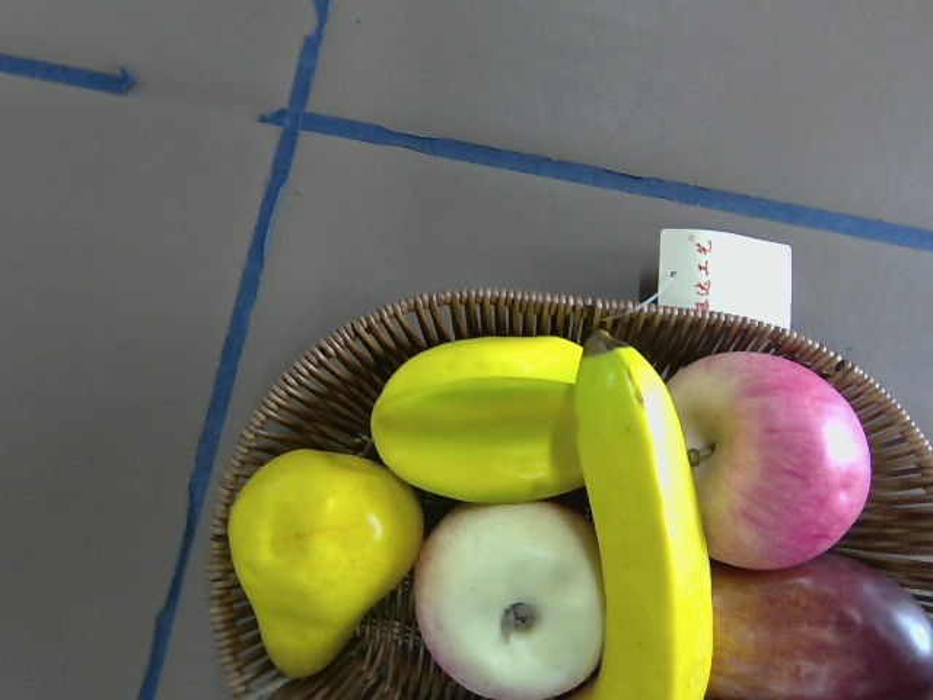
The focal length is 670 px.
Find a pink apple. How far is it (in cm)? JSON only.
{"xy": [776, 438], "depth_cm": 23.6}
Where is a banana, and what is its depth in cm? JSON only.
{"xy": [630, 436], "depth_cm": 22.7}
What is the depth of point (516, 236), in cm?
33.6
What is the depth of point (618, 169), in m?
0.34
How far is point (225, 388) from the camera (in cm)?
33.6
